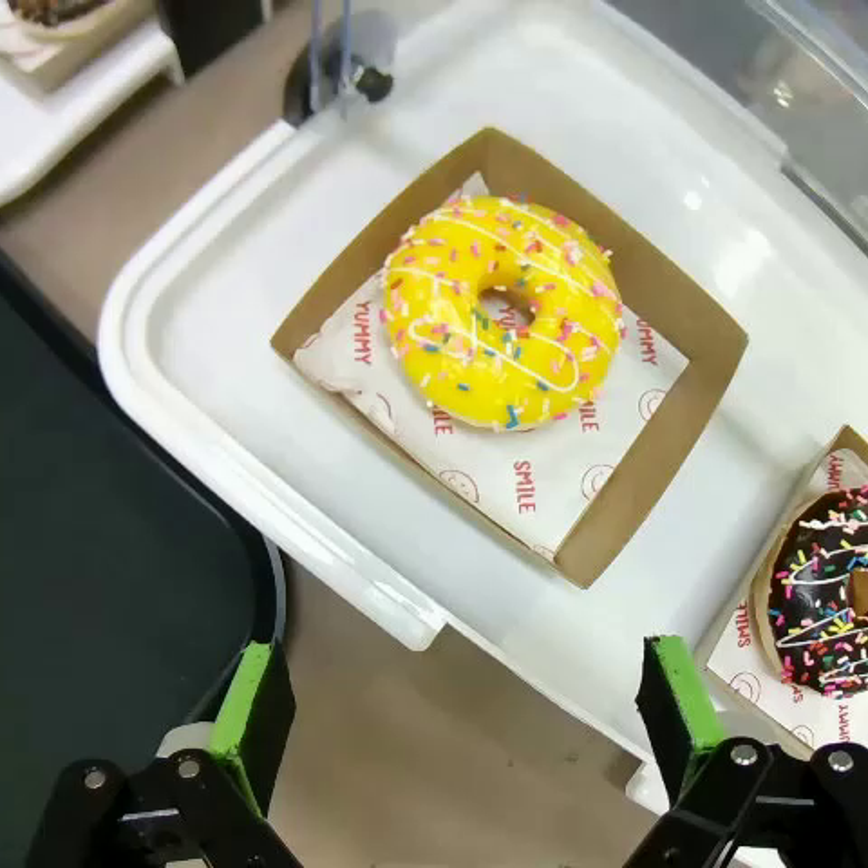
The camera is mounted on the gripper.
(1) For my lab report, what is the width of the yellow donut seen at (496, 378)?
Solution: 0.090 meters
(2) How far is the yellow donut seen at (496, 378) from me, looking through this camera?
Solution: 0.225 meters
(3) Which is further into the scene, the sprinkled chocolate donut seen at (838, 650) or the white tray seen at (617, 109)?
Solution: the white tray
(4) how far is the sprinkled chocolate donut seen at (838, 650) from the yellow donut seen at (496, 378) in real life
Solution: 0.178 meters
